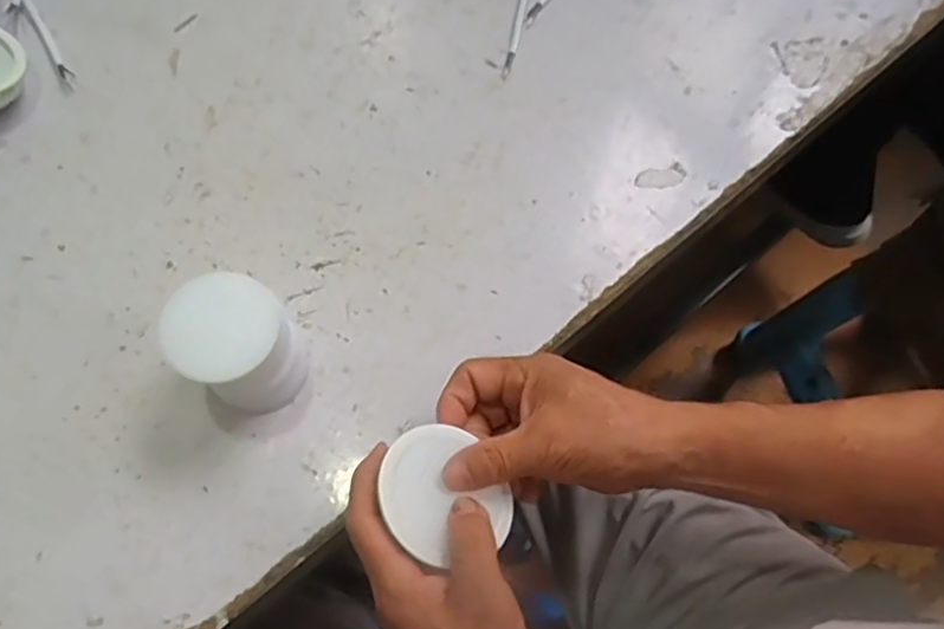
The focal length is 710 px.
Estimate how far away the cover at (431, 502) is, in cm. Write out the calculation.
Opposite edges: (445, 424), (445, 571)
True span ~ 7.3 cm
Span in pixels = 571 - 424 = 147 px
Depth = focal length * true span / span in pixels = 710 * 7.3 / 147 = 35.3 cm
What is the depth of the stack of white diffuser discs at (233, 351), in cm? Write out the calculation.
Opposite edges: (169, 298), (304, 383)
True span ~ 8.8 cm
Span in pixels = sqrt((304 - 169)**2 + (383 - 298)**2) = 160 px
Depth = focal length * true span / span in pixels = 710 * 8.8 / 160 = 39.1 cm
